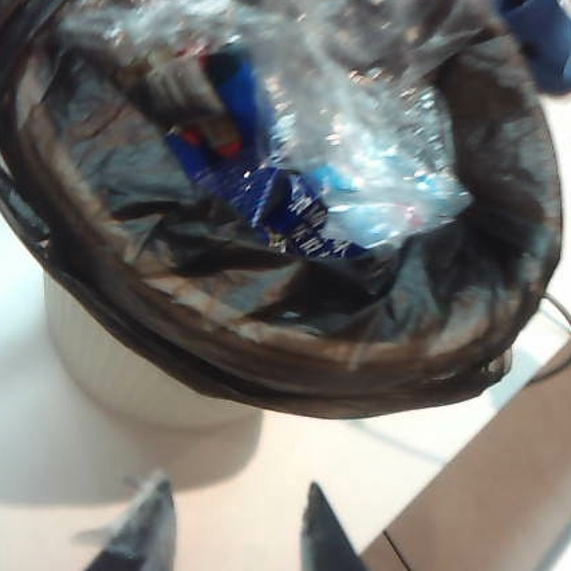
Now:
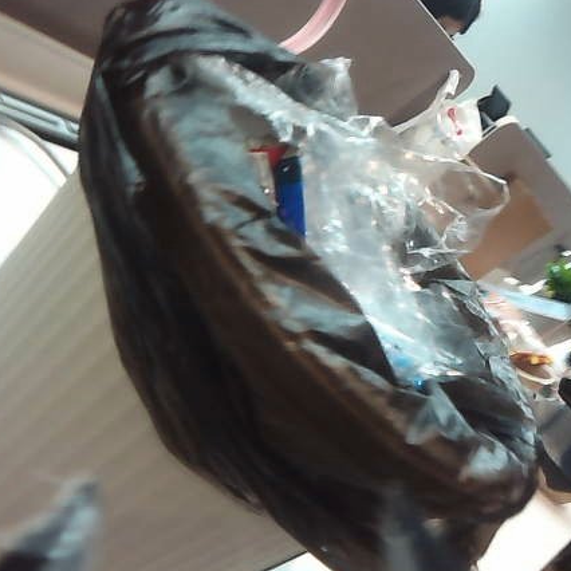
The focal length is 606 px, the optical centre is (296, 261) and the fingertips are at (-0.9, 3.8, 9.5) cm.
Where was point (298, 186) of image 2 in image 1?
[241, 73]
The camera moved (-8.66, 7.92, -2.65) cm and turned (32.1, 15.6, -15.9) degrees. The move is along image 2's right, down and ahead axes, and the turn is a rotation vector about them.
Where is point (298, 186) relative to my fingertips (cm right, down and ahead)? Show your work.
Same point in image 1: (241, 73)
Lens distortion: small
Corrected for the turn = (241, 73) rotated by (-32.1, -15.6, 15.9) degrees = (75, 386)
Disparity in x = 75 - 298 = -223 px
Pixels from centre = 75 - 296 = -221 px
Depth = (focal length * move right - pixels from centre * move ahead) / disparity = (606 * (-8.66) - (-221) * (-2.65)) / (-223) = (-5247.96 - 585.65) / (-223) = -5833.61 / (-223) = 26.2 cm
Right of the camera = (x - centre x) * depth / focal length = (298 - 296) * 26.2 / 606 = 0.1 cm
Down from the camera = (y - centre y) * depth / focal length = (186 - 261) * 26.2 / 606 = -3.2 cm
Offset = (right, down, depth) - fingertips = (0.1, -3.2, 26.2) - (-0.9, 3.8, 9.5) = (1.0, -7.0, 16.7) cm
Would the fingertips close on that exact spot? no
